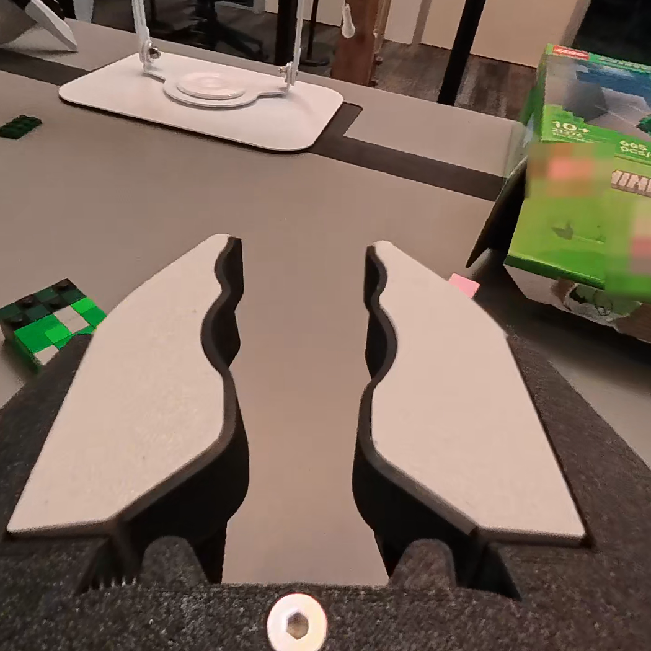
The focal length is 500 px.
1. Estimate, in the real 3D scene, the distance from pixel (595, 498) to the white book stand seen at (203, 99).
Looks like 43.0 cm.
2. Can you estimate how far pixel (271, 411) is from pixel (562, 322)?
~17.0 cm
3. How far back from the lens is the white book stand seen at (203, 99)?
Looks like 41.2 cm.
